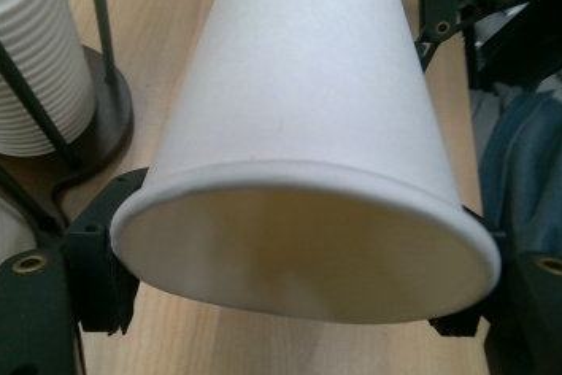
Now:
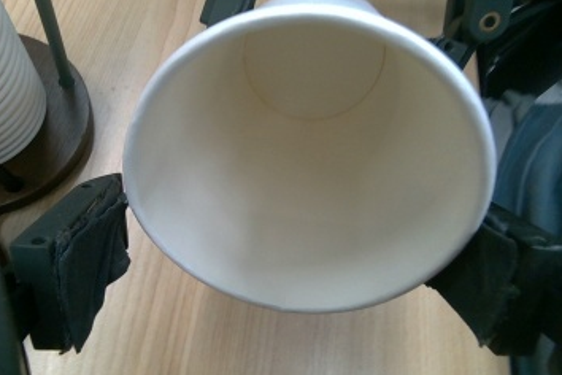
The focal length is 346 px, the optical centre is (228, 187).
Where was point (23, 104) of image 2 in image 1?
[81, 97]
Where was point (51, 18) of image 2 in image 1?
[106, 27]
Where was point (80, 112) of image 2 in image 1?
[123, 104]
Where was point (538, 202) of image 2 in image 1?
[519, 177]
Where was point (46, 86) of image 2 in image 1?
[94, 84]
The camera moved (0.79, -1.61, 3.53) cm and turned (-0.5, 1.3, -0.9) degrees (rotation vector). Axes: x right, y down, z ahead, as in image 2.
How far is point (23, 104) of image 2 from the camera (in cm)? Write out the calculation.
In image 1: (81, 97)
Lens distortion: small
Without the rotation = (81, 97) rotated by (0.5, -1.3, 0.9) degrees = (73, 90)
Shift in x = 73 - 23 = 50 px
Pixels from centre = 73 - 228 = -155 px
Depth = (focal length * move right - pixels from centre * move ahead) / shift = (346 * 0.79 - (-155) * 3.53) / 50 = (273.34 - (-547.15)) / 50 = 820.49 / 50 = 16.4 cm
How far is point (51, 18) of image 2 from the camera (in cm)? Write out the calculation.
In image 1: (106, 27)
Lens distortion: small
Without the rotation = (106, 27) rotated by (0.5, -1.3, 0.9) degrees = (99, 20)
Shift in x = 99 - 51 = 48 px
Pixels from centre = 99 - 228 = -129 px
Depth = (focal length * move right - pixels from centre * move ahead) / shift = (346 * 0.79 - (-129) * 3.53) / 48 = (273.34 - (-455.37)) / 48 = 728.71 / 48 = 15.2 cm
